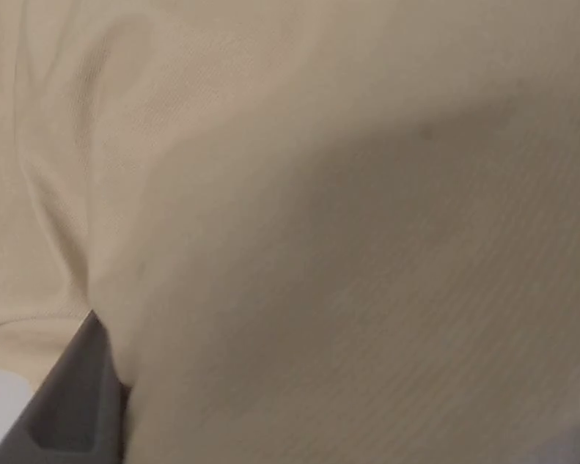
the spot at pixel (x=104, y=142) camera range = 0.121 meters
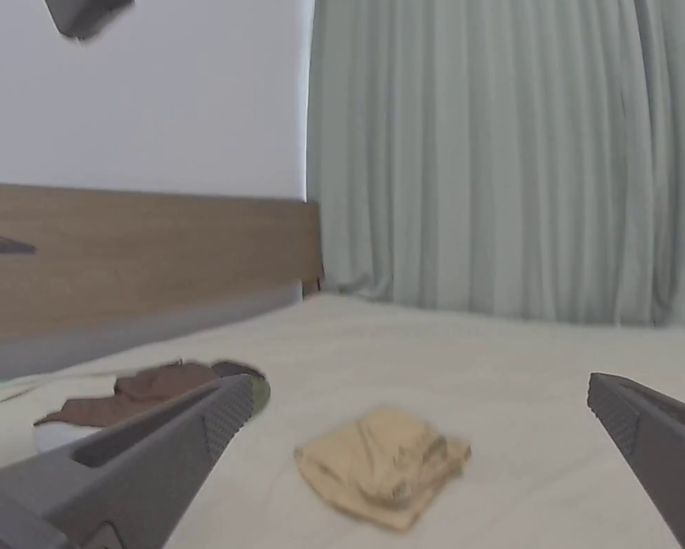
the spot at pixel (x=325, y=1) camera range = 1.600 meters
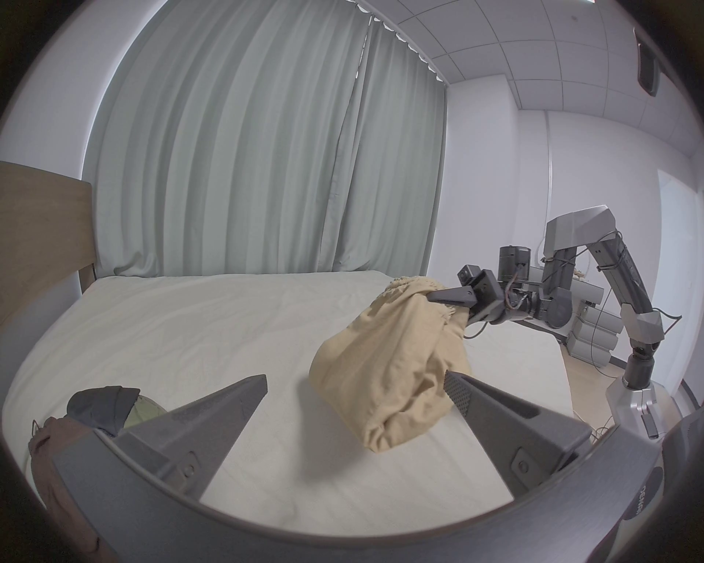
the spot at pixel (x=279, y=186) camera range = 1.014 meters
